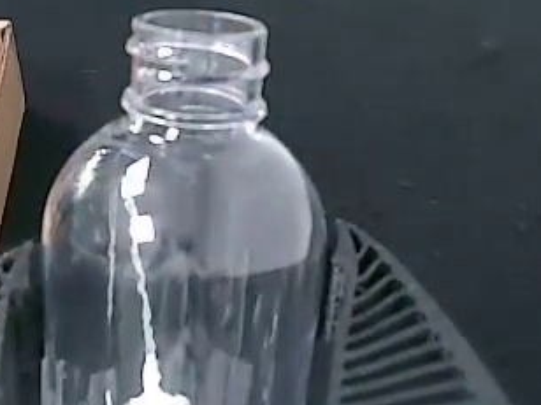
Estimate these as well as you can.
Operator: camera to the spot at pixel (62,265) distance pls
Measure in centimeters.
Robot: 12.1
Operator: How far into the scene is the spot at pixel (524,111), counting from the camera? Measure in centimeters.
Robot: 37.8
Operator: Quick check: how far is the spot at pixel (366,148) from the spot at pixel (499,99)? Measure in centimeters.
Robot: 7.2
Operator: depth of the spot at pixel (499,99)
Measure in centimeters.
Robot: 38.2
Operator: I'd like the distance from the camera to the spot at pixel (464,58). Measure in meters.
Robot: 0.399
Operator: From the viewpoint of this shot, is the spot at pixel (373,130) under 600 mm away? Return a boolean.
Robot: true
